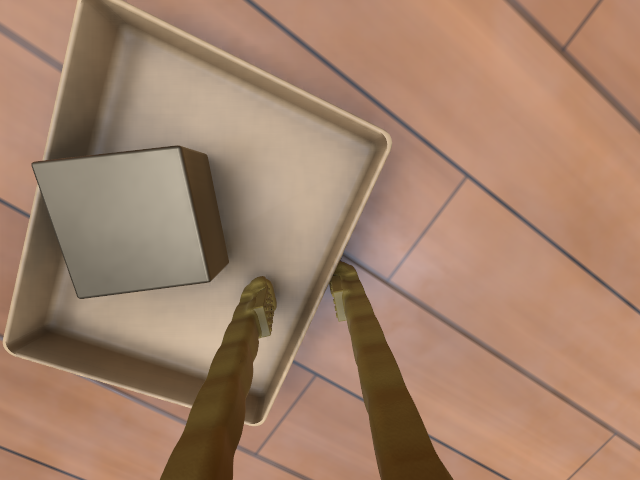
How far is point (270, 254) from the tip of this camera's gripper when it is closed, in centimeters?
3.1

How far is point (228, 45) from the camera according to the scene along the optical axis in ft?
0.479

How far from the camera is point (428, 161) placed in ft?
0.545

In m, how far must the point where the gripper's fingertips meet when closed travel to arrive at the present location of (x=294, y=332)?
0.033

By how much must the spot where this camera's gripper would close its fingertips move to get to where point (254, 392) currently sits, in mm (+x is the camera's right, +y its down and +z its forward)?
(-36, 81, 18)

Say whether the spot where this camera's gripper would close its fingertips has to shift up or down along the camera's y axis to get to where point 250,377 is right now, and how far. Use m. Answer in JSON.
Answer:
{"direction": "down", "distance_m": 0.022}

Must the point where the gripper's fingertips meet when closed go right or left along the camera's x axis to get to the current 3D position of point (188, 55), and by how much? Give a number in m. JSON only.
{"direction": "left", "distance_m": 0.060}

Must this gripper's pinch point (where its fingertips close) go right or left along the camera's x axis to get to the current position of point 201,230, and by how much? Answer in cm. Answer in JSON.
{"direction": "left", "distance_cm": 4.9}

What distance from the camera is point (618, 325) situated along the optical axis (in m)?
0.201

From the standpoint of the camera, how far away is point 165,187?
4.83 inches

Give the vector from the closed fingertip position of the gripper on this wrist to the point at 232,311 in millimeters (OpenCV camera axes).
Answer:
(-48, 17, 5)

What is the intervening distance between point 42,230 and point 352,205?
17.4cm

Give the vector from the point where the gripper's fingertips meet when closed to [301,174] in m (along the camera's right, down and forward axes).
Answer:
(0.001, -0.073, -0.011)

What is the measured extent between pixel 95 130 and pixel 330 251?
154mm

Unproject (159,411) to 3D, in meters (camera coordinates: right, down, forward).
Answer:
(-0.123, 0.132, 0.195)

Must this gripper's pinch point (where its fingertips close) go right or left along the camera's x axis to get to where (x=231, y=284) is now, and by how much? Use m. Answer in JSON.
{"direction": "left", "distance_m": 0.048}

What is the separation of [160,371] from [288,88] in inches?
7.71

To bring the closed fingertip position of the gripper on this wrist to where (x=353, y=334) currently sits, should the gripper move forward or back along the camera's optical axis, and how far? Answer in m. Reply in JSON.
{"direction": "back", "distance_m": 0.072}

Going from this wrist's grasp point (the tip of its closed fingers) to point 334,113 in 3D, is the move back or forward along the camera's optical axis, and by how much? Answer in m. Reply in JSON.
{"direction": "back", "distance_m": 0.038}

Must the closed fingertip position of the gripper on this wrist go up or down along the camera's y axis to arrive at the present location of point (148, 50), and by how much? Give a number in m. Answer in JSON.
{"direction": "up", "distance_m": 0.137}
